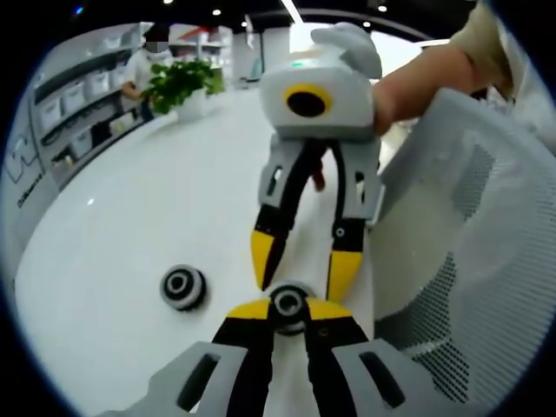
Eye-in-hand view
(1) Depth reading at the wheel at (288, 301) in meters?
Solution: about 0.126 m
(2) I need to know: is pixel (372, 99) over 0.05 m from the camera?
Solution: yep
(3) At what distance from the camera does pixel (313, 248) appear in meters?
Solution: about 0.180 m
(4) Check if pixel (322, 136) is closer to camera than pixel (168, 267).
Solution: yep
(5) How far into the scene is pixel (262, 201), counting from the camera in meters?
Solution: about 0.147 m
(6) the depth at pixel (398, 233) in meters?
Solution: about 1.085 m
(7) Is pixel (394, 91) less than 0.08 m out from the lens?
Solution: nope
